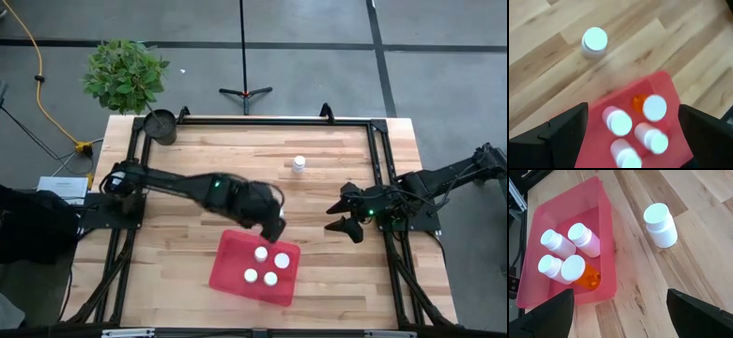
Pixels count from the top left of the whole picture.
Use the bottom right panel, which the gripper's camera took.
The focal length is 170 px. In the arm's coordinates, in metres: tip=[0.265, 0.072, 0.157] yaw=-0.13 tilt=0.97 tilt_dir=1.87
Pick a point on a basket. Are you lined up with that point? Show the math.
Basket: at (543, 220)
Spot straight below the gripper: (678, 328)
Gap right in the image ≈ -0.262 m
Gap up in the image ≈ 0.270 m
Image right, in the arm's axes = (cos(yaw), sin(yaw)) = (cos(-0.13), sin(-0.13)) = (0.992, -0.130)
Image up, in the arm's axes = (-sin(yaw), cos(yaw)) = (0.130, 0.992)
Move = gap right × image right + gap up × image up = -0.262 × (0.992, -0.130) + 0.270 × (0.130, 0.992) = (-0.225, 0.302) m
Target = tip + move = (0.265, 0.072) + (-0.225, 0.302) = (0.040, 0.374) m
Length of the move = √((-0.225)² + 0.302²) = 0.377 m
Lined up (within 0.02 m)? 0.377 ≥ 0.02, so no
